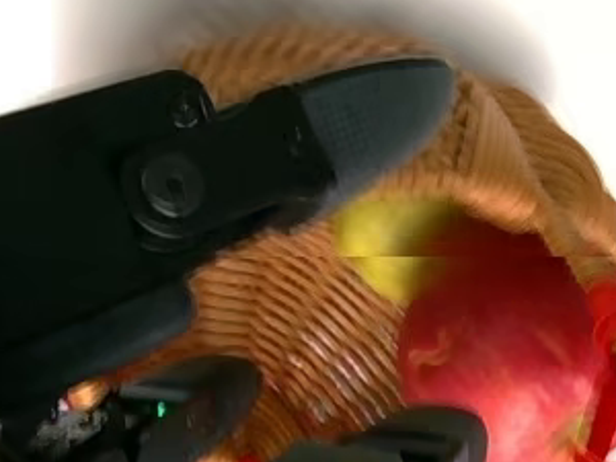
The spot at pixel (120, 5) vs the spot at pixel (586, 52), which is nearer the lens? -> spot at pixel (120, 5)
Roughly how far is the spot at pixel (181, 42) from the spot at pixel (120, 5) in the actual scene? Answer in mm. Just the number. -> 22
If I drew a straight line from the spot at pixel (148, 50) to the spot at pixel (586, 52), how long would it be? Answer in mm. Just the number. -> 156
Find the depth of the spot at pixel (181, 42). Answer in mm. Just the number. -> 256
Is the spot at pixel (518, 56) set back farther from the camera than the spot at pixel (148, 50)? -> Yes.
